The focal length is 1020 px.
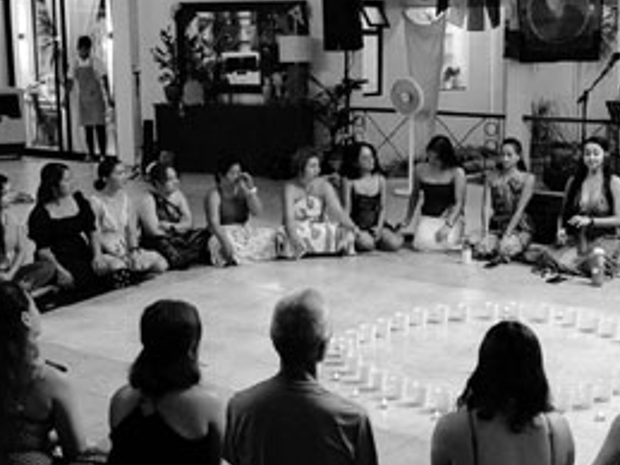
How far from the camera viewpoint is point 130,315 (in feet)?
20.3

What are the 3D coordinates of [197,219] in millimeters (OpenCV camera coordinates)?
(-1068, -126, 9796)

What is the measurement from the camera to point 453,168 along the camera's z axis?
26.1 ft

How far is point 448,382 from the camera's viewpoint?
4932 mm

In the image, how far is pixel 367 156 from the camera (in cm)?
798

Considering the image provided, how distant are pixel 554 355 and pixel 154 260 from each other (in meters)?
2.99

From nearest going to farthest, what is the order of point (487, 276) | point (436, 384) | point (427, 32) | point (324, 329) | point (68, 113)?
point (324, 329), point (436, 384), point (487, 276), point (427, 32), point (68, 113)

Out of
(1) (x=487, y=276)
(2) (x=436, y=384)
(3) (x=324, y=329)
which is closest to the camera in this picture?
(3) (x=324, y=329)

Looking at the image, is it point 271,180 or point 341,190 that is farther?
point 271,180

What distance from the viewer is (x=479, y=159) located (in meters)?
12.3

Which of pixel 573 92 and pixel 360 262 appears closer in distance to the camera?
pixel 360 262

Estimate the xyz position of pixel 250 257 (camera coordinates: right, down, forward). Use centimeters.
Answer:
(-44, 18, 755)

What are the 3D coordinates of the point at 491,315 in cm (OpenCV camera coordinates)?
(108, 49, 607)

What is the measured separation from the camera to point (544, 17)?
1100 centimetres

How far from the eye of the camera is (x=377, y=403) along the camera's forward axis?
464cm

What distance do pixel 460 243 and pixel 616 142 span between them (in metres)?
3.51

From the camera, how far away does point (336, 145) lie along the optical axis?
12.3 meters

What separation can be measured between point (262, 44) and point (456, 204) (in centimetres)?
588

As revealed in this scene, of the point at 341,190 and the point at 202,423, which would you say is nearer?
the point at 202,423

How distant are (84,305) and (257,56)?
720 centimetres

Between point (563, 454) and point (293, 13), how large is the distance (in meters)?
10.5

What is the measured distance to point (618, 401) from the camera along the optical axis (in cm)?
464

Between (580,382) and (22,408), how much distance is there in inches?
107
